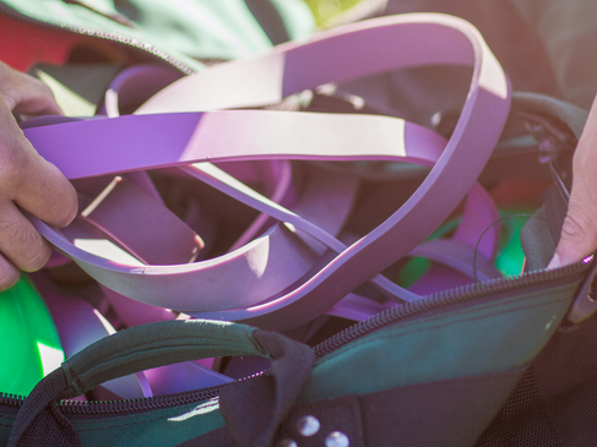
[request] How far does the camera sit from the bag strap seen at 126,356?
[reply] 0.517 metres
